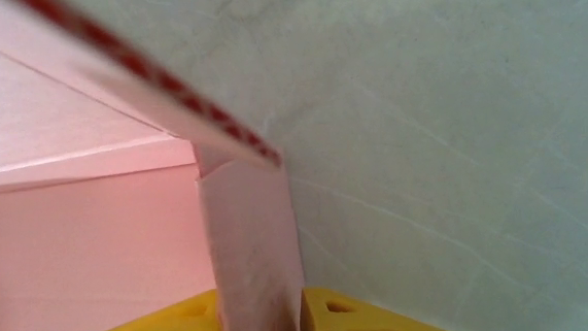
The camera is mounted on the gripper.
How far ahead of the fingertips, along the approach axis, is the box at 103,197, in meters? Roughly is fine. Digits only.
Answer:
0.04
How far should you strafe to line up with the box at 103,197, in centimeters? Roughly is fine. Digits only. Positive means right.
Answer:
-5
